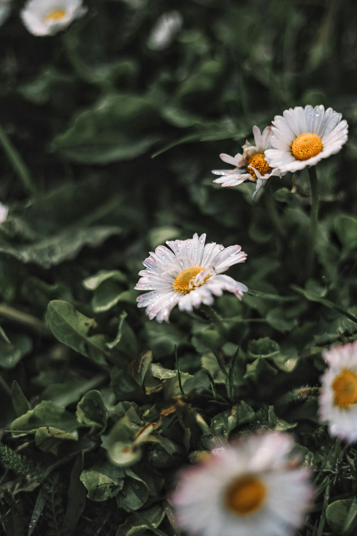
The image puts the green stem @ [313, 211] at a depth of 0.132 metres.
The direct distance between the green leaf @ [109, 131] and the yellow pollen disc @ [245, 496] works out to 0.132 metres.
In the real world, the longest dimension of the daisy flower head @ [187, 276] is about 0.024 metres.
